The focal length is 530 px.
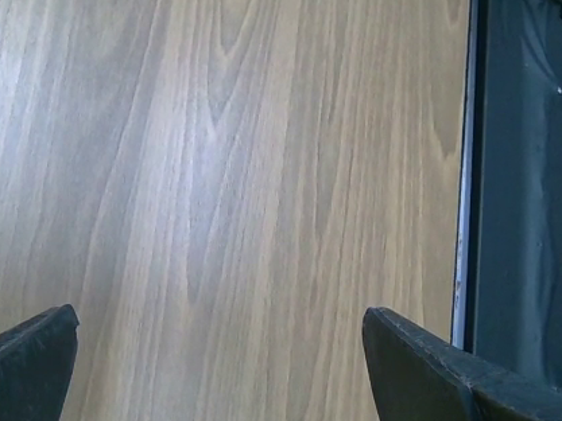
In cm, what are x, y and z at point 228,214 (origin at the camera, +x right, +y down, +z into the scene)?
(-2.9, 0.3, 28.4)

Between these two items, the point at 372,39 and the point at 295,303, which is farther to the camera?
the point at 372,39

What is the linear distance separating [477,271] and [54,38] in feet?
0.98

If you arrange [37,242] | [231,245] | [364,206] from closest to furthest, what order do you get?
[37,242] → [231,245] → [364,206]

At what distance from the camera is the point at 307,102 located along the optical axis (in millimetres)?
328

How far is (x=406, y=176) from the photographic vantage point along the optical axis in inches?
14.01

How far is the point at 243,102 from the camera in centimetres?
30.5

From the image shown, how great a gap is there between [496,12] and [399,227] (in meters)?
0.21

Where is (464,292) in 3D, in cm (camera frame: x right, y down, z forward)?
(12.3, 5.6, 36.1)

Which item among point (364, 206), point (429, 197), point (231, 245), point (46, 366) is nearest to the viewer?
point (46, 366)

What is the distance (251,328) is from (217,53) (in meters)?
0.15

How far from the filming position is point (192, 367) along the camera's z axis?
9.99 inches

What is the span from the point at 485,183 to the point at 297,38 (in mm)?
172

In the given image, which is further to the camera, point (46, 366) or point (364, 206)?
point (364, 206)

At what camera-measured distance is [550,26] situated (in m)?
0.47

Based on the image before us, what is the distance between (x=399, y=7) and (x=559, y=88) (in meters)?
0.17

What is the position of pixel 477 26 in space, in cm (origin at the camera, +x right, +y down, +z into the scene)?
(14.9, -13.9, 42.6)

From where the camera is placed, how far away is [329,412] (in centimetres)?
28.7

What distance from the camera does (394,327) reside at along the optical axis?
0.13m

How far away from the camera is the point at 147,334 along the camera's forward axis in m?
0.25

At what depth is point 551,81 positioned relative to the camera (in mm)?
457

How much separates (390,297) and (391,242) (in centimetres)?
3.5

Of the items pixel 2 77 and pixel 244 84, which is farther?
pixel 244 84
